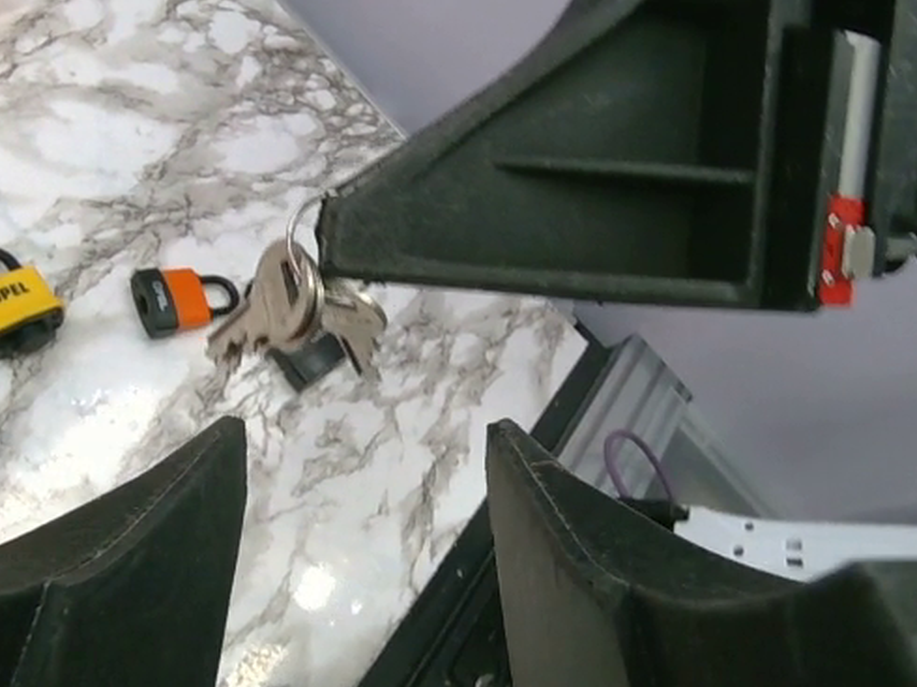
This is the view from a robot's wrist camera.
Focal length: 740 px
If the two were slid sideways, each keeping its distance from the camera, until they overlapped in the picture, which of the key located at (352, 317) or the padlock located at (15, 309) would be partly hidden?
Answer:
the padlock
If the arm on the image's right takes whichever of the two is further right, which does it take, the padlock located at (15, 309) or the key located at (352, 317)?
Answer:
the key
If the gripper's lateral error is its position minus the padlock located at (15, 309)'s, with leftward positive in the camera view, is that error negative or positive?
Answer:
negative
